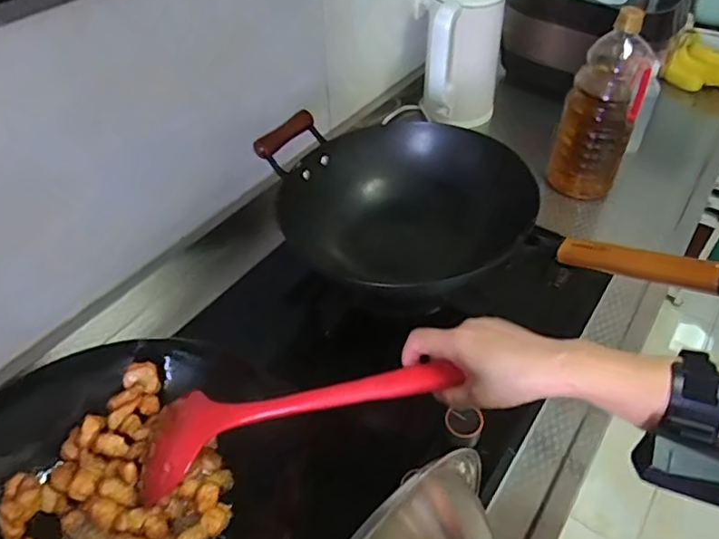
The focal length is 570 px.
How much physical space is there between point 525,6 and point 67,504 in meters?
1.006

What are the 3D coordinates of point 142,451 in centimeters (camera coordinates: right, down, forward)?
(-19.9, 16.8, 54.4)

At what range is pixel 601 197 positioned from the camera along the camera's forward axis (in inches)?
35.48

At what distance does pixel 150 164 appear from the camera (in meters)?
0.790

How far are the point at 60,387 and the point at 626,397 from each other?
0.496m

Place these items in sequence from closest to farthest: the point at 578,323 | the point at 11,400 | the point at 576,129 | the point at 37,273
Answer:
the point at 11,400 → the point at 578,323 → the point at 37,273 → the point at 576,129

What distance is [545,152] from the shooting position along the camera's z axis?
1.280 m

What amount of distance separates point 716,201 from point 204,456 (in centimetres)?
135.7

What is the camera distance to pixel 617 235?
1.411 metres

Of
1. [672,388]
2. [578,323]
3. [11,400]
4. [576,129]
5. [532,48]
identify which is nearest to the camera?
[672,388]

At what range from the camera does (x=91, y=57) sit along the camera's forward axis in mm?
682

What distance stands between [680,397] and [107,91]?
0.702m

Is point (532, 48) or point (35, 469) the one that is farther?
point (532, 48)

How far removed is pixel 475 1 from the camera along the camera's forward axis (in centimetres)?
88.4

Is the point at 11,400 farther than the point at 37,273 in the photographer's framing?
No

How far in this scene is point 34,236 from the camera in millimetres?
732

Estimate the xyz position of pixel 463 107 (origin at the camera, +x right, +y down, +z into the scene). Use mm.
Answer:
(190, -295, 1006)

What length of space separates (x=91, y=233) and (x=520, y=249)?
55.6 centimetres

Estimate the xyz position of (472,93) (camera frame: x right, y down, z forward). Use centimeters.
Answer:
(20.4, -31.6, 99.2)

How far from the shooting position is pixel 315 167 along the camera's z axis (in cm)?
77.7

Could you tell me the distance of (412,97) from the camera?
115.1cm

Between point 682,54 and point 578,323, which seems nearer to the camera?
point 578,323

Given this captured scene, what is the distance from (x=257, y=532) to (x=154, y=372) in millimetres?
187
